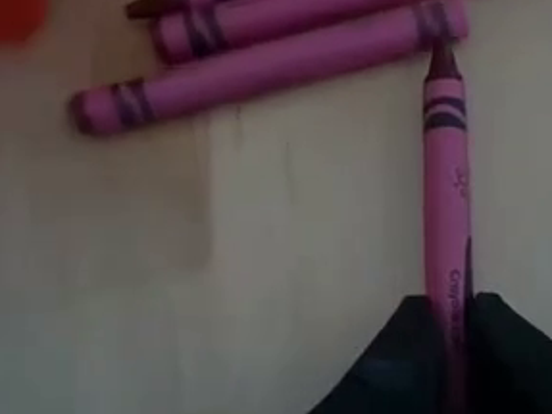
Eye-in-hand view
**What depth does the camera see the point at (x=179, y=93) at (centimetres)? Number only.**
12.5

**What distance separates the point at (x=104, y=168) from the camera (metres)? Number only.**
0.127

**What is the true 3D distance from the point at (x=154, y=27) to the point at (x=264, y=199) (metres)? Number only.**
0.043

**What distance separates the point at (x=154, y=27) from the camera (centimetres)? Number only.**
13.4

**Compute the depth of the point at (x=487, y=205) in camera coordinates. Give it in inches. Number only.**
4.5

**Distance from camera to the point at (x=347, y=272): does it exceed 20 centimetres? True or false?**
false

